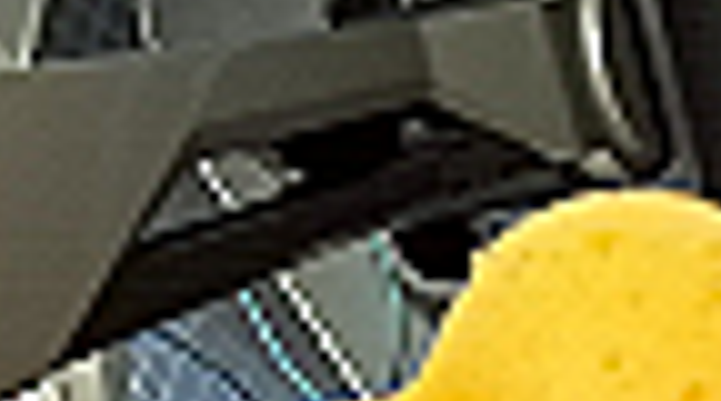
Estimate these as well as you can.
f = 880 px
<question>For this image, determine the depth of the point at (245, 15).</question>
<answer>Roughly 65.5 cm.</answer>
<question>delta depth the point at (645, 95) vs the point at (45, 245)?</question>
<answer>Roughly 18.9 cm.</answer>
<question>Give the depth of the point at (65, 275) relative to the camera.</question>
<answer>Roughly 22.5 cm.</answer>
